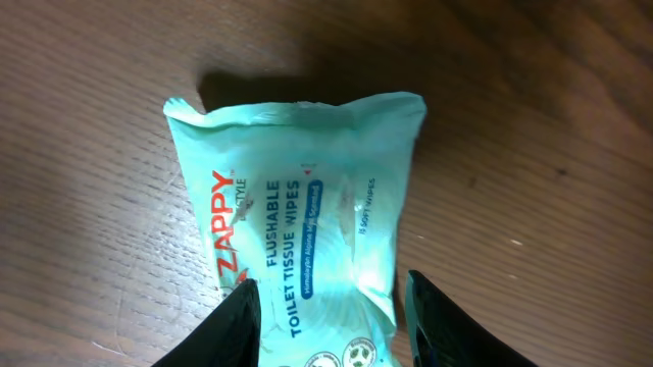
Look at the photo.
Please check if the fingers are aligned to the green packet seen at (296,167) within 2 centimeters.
No
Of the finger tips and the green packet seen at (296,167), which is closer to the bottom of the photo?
The finger tips
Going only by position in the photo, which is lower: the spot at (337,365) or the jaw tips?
The spot at (337,365)
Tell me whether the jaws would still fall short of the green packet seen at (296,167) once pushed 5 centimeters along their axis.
No
